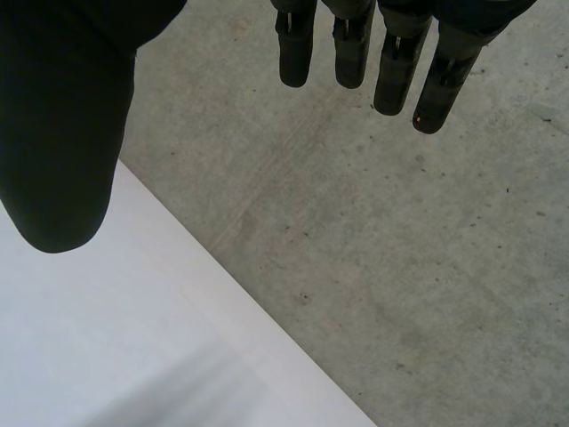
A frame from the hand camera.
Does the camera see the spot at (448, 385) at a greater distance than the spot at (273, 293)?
No
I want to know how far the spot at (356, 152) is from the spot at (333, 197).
3.6 inches
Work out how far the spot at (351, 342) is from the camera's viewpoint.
25.0 inches
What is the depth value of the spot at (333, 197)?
25.7 inches
